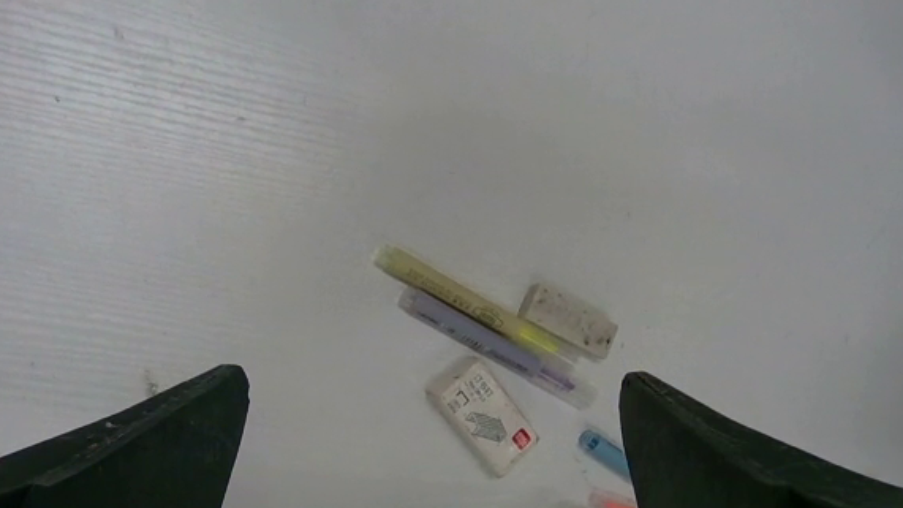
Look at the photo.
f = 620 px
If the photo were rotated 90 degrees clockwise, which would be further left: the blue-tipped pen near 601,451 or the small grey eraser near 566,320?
The blue-tipped pen.
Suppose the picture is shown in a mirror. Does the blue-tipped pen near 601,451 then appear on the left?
Yes.
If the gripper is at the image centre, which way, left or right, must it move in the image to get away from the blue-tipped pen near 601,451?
Left.
